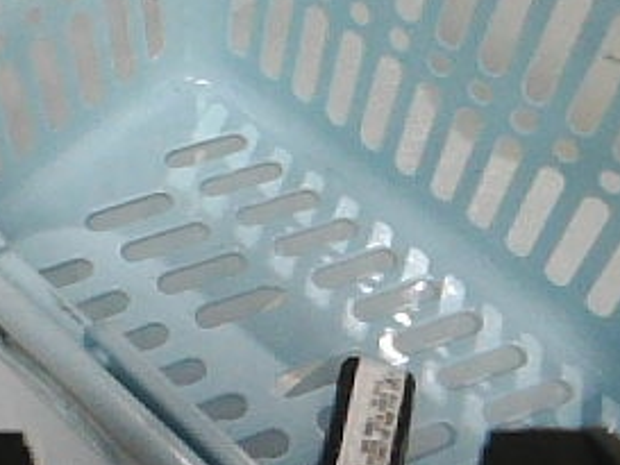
From the viewpoint of this shot, is the spot at (466,377) under 7 inches away? Answer: No.
Camera distance of the spot at (394,246) in inches? No need to be exact. Reply in plain English. Answer: Roughly 19 inches from the viewpoint.
Along the viewing direction, how far away is the spot at (66,173) in inches? No need to be exact. Reply in plain English. Answer: Depth: 19 inches.
How far off is the spot at (73,277) from whoever took this picture in inches? No need to be exact. Reply in plain English. Answer: Looks like 18 inches.
Assess if the spot at (334,334) is at a larger distance from the camera than the spot at (10,334). Answer: Yes.
